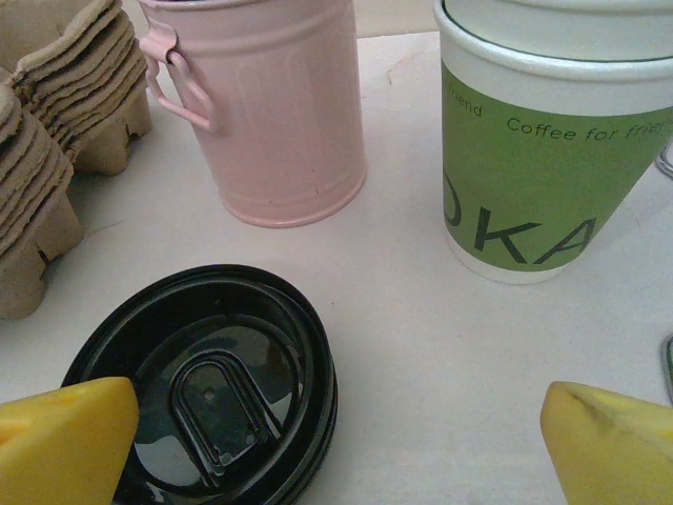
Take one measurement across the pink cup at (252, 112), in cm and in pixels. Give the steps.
Physical size ~ 8.9 cm
Opposite edges: (176, 114), (360, 110)
Apparent size = sqrt((360 - 176)**2 + (114 - 110)**2) = 184 px
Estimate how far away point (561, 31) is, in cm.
9.7
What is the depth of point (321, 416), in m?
0.122
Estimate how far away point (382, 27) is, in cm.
40.1
